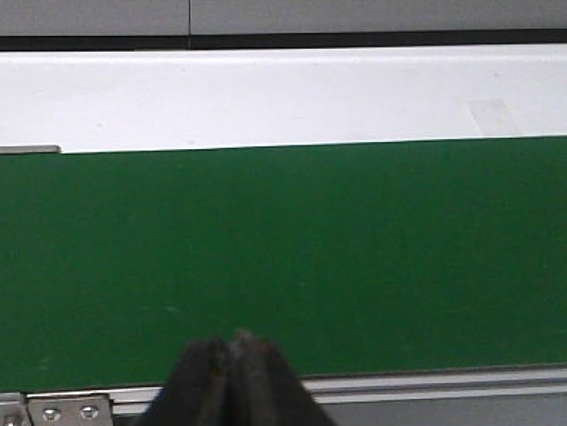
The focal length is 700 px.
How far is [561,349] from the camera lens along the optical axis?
321 millimetres

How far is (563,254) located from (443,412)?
0.100 m

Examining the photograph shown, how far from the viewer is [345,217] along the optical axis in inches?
14.54

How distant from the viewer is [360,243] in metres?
0.357

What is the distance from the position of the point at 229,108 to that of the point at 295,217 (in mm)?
191

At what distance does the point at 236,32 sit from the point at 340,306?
0.325 m

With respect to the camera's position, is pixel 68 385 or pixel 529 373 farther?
pixel 529 373

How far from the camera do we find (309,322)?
321mm

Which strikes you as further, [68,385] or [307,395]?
[68,385]

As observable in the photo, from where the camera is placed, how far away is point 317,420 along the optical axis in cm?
8.0

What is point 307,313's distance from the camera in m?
0.324

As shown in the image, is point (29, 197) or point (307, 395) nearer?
point (307, 395)

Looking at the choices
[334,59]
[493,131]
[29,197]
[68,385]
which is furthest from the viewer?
[334,59]

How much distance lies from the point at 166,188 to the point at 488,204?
0.563 feet

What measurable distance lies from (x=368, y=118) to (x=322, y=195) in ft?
0.579

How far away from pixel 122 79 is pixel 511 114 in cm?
30.1

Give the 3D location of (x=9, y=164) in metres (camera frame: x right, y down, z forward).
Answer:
(-0.150, -0.027, 0.377)

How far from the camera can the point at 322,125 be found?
52.9 cm

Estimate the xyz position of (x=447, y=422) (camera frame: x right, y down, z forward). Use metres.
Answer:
(0.084, 0.107, 0.368)

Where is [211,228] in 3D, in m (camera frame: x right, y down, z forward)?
(-0.037, 0.008, 0.357)

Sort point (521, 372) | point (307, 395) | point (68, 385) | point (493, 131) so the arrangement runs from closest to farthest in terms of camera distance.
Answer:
point (307, 395) → point (68, 385) → point (521, 372) → point (493, 131)

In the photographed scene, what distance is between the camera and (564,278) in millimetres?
351

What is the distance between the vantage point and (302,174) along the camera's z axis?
1.280 feet
